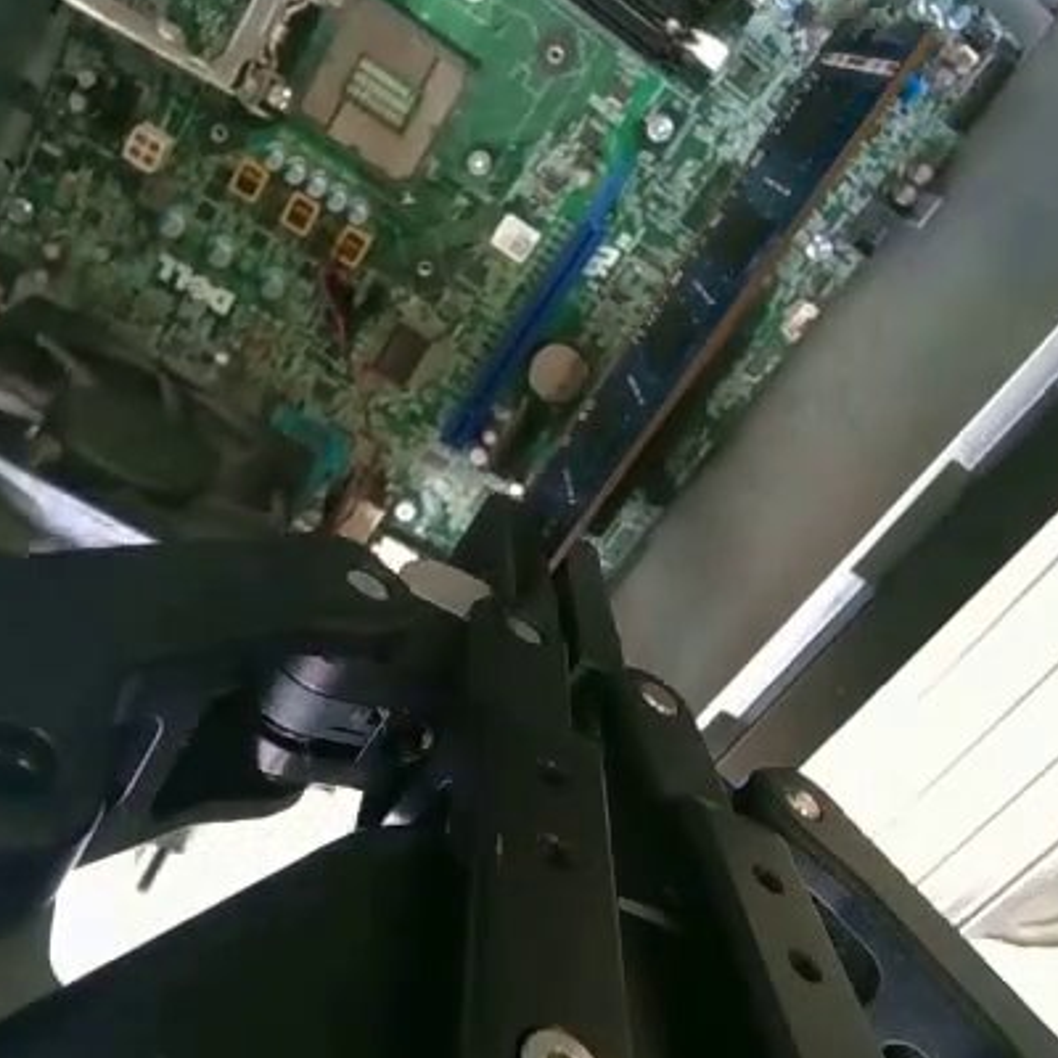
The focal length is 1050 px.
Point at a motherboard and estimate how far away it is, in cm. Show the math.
Location: (498, 228)
Endpoints: (9, 268), (855, 268)
Size in the image = 855 - 9 = 846 px
Physical size ≈ 27.7 cm
Depth = focal length · physical size / size in the image = 1050 · 27.7 / 846 = 34.4 cm
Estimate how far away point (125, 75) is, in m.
0.314
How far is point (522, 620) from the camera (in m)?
0.126
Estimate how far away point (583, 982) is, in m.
0.070
